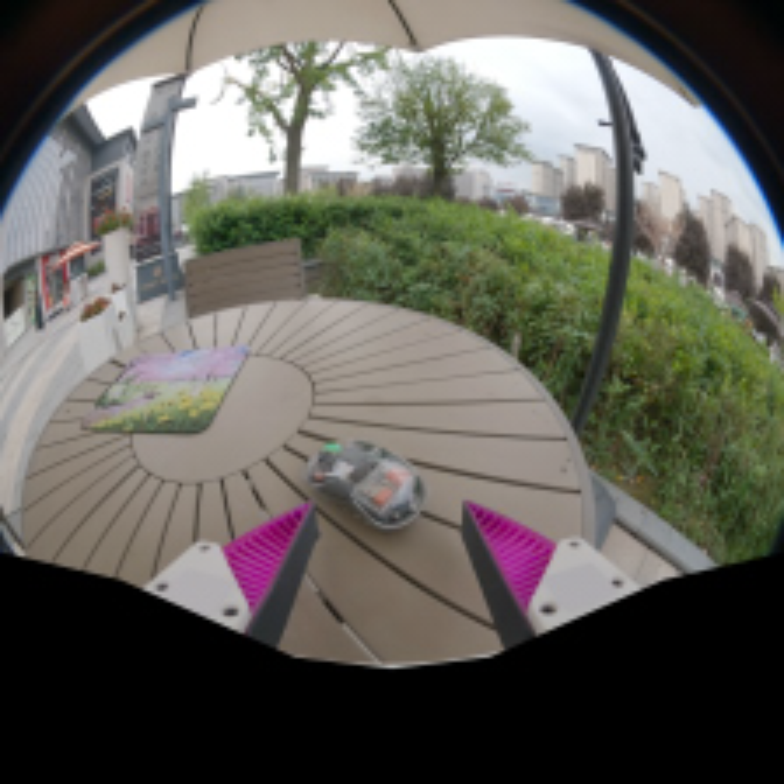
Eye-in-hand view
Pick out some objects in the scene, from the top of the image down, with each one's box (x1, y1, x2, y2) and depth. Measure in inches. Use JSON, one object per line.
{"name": "green tree", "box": [182, 172, 210, 228], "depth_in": 133.5}
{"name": "brown wooden chair", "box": [186, 238, 304, 318], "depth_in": 42.2}
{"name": "colorful floral placemat", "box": [84, 346, 248, 434], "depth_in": 13.9}

